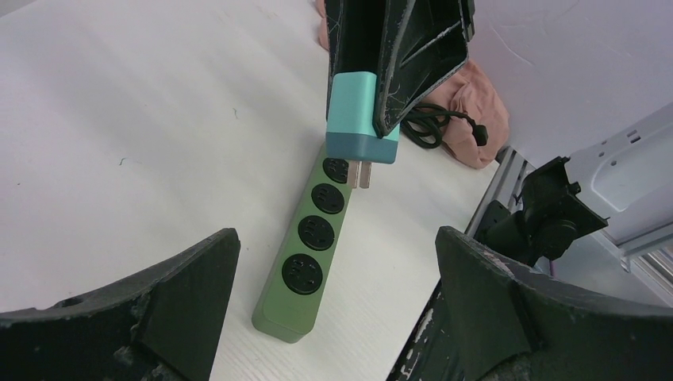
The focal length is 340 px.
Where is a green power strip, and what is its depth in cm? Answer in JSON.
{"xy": [288, 305], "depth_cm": 27.3}
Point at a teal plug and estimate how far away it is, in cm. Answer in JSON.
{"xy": [354, 144], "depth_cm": 17.5}
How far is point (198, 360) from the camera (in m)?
0.107
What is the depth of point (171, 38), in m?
0.420
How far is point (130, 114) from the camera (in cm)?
33.5
